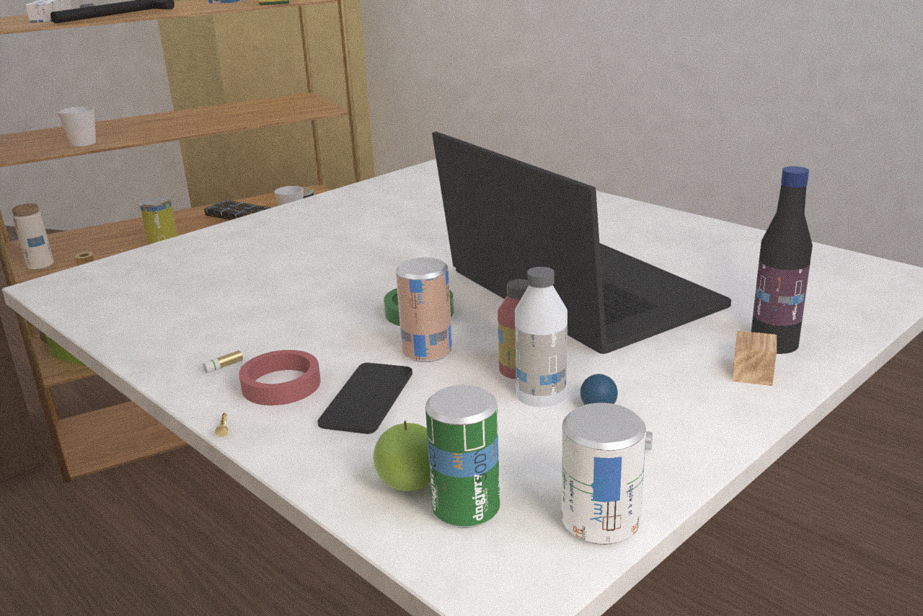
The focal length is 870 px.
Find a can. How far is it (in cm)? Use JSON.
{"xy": [602, 472], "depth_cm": 75.8}
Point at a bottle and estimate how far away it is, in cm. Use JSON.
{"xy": [784, 265], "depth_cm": 105.5}
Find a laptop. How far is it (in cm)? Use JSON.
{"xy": [561, 235], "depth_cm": 109.6}
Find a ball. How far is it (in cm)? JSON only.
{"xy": [598, 389], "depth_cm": 97.5}
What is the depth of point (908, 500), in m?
2.023
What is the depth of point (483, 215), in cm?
124.6
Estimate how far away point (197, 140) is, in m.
2.993
